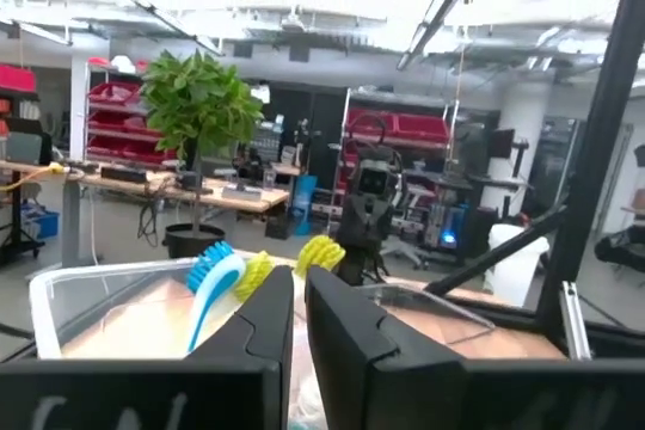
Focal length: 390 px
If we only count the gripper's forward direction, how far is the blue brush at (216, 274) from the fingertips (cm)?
26.0
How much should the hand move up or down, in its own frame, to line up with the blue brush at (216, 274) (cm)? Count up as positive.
-13.5
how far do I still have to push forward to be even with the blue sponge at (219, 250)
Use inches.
11.5
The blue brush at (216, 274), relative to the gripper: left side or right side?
left
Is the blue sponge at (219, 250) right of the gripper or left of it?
left
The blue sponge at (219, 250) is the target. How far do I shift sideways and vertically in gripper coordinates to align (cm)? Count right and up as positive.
[-6.3, -12.3]
